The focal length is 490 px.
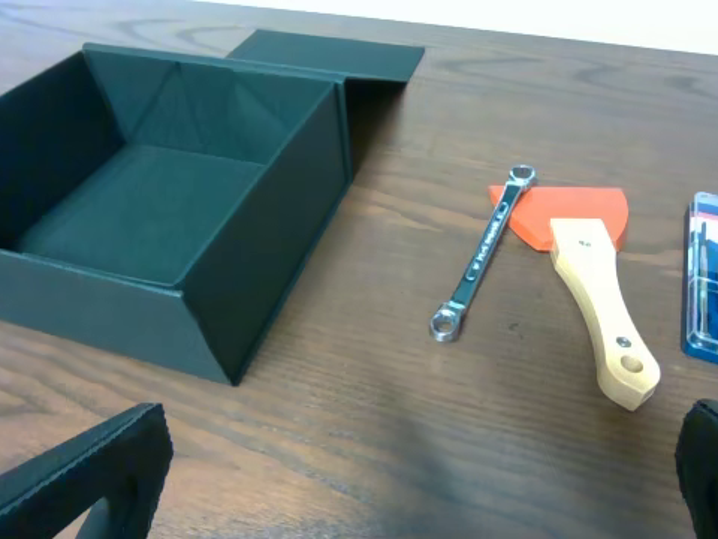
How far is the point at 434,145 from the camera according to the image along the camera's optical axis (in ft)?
1.289

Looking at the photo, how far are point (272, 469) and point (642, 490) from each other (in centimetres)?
16.8

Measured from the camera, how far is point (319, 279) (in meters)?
0.304

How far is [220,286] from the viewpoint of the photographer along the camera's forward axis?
8.95 inches

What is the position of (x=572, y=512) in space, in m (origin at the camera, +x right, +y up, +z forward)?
(0.093, -0.106, 0.204)

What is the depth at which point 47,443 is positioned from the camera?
0.243 metres

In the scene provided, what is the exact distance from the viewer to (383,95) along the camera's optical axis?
453mm

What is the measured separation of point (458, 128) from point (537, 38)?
21.3 centimetres

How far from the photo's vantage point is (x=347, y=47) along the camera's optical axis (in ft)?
1.723

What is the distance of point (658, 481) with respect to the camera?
209mm

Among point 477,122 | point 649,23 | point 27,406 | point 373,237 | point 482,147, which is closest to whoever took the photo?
point 27,406

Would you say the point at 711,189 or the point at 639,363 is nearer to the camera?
the point at 639,363

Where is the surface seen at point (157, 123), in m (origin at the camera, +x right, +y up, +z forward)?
(-0.154, 0.113, 0.386)

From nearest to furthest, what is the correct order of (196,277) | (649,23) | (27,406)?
(196,277) < (27,406) < (649,23)

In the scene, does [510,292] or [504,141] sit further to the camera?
[504,141]

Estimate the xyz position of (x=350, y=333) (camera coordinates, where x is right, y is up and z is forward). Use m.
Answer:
(-0.004, -0.036, 0.275)

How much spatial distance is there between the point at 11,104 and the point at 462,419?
13.19 inches

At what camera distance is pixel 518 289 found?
289 millimetres

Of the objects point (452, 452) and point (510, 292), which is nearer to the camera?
point (452, 452)

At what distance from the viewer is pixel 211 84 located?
1.126ft

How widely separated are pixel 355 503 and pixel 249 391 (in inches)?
3.12

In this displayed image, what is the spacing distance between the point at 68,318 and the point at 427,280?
0.193 m

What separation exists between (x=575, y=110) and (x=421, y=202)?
19.3 cm
